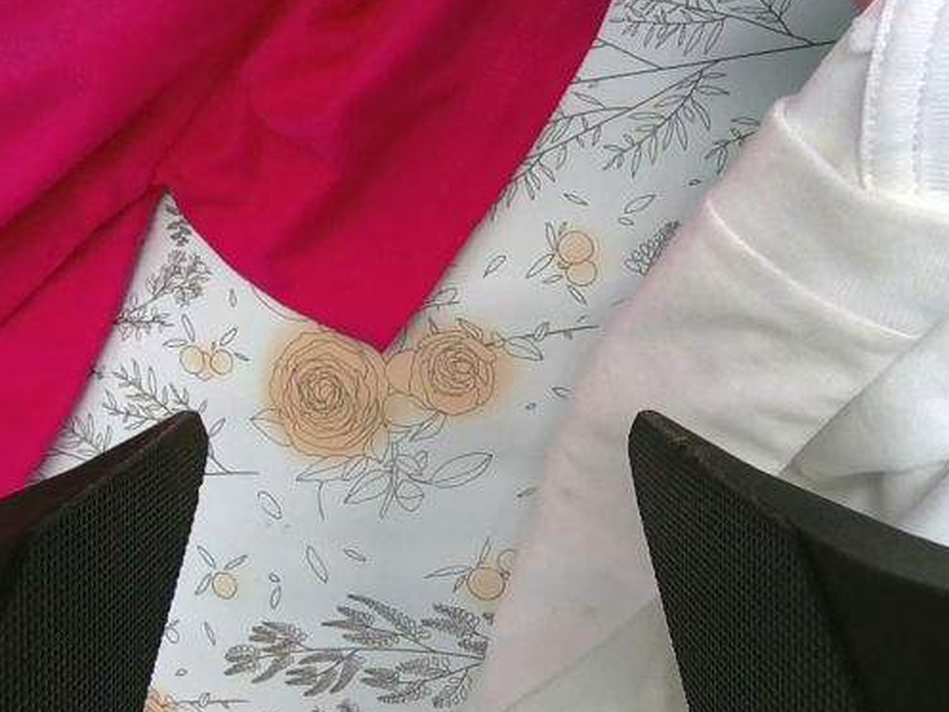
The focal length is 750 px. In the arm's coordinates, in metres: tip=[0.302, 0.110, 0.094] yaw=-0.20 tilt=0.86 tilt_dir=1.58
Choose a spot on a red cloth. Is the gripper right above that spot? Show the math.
Red cloth: pixel (331, 56)
Going straight down, the gripper lands at: (480, 385)
Gap right in the picture: about -0.041 m
Gap up in the picture: about 0.096 m
Picture right, in the arm's axes = (cos(yaw), sin(yaw)) = (cos(-0.20), sin(-0.20)) = (0.980, -0.199)
Picture up, in the arm's axes = (-sin(yaw), cos(yaw)) = (0.199, 0.980)
Move = gap right * picture right + gap up * picture up = -0.041 * (0.980, -0.199) + 0.096 * (0.199, 0.980) = (-0.021, 0.102) m
Target = tip + move = (0.302, 0.110) + (-0.021, 0.102) = (0.281, 0.212) m
Distance to move = sqrt((-0.021)^2 + 0.102^2) = 0.104 m
Lined up (within 0.02 m)? 0.104 >= 0.02, so no
